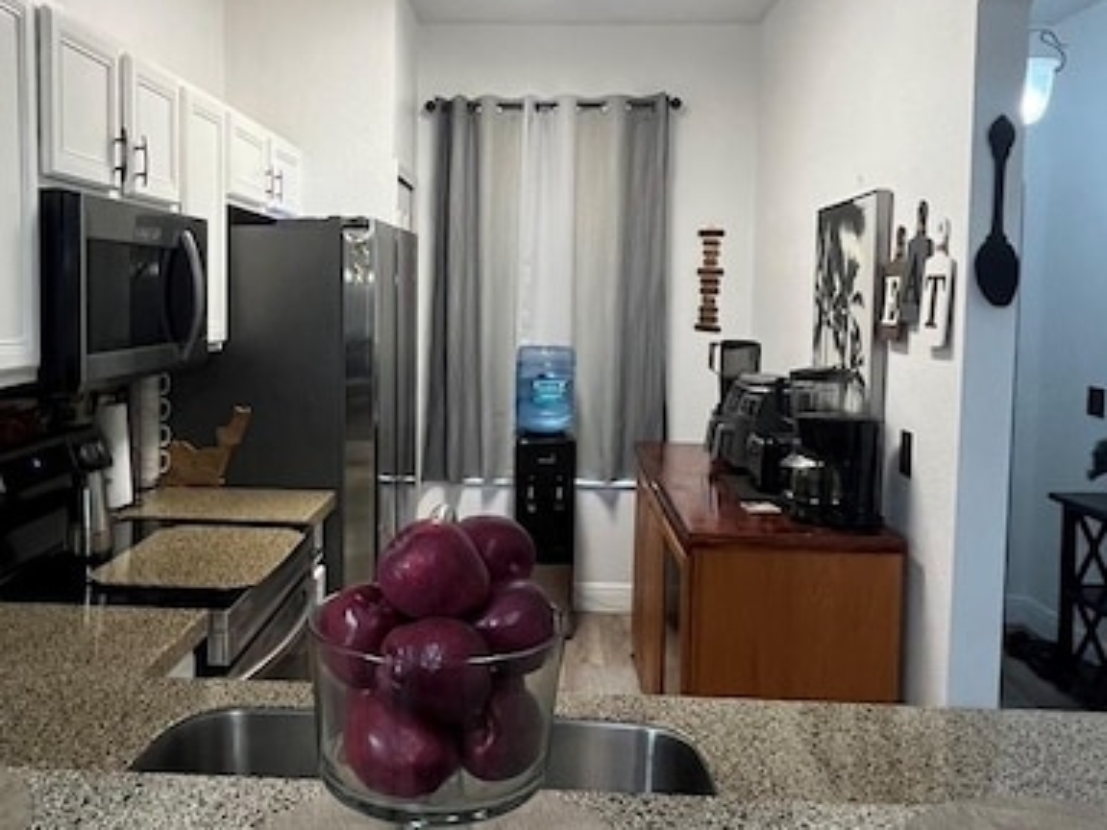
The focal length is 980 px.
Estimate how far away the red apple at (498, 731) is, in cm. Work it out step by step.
Endpoints: (505, 681), (505, 781)
Physical span ~ 7.4 cm
Span in pixels = 781 - 681 = 100 px
Distance = focal length * physical span / span in pixels = 980 * 7.4 / 100 = 72.5 cm
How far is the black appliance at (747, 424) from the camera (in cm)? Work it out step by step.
Endpoints: (747, 374), (747, 476)
Physical span ~ 36.1 cm
Span in pixels = 476 - 374 = 102 px
Distance = focal length * physical span / span in pixels = 980 * 36.1 / 102 = 346.8 cm
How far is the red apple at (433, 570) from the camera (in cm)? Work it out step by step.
Endpoints: (375, 575), (490, 575)
Physical span ~ 8.6 cm
Span in pixels = 490 - 375 = 115 px
Distance = focal length * physical span / span in pixels = 980 * 8.6 / 115 = 73.3 cm
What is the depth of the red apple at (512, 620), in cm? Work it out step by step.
Endpoints: (476, 621), (559, 621)
Physical span ~ 6.3 cm
Span in pixels = 559 - 476 = 83 px
Distance = focal length * physical span / span in pixels = 980 * 6.3 / 83 = 74.4 cm
